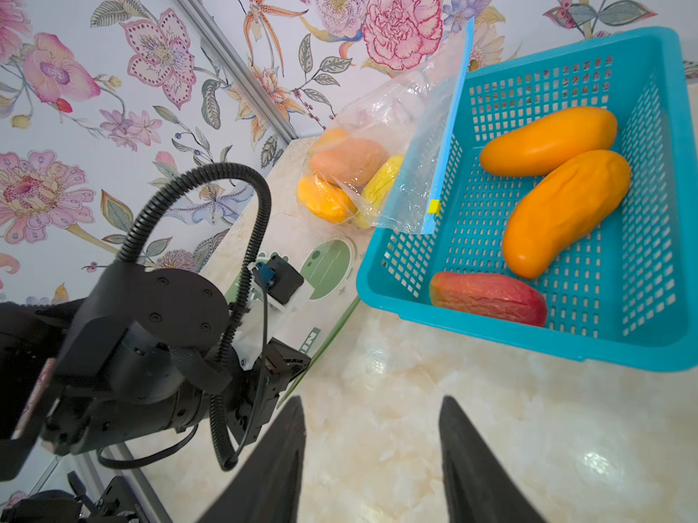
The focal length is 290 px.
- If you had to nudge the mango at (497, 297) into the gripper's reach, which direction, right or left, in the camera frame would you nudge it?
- left
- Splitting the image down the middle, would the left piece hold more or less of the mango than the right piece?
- less
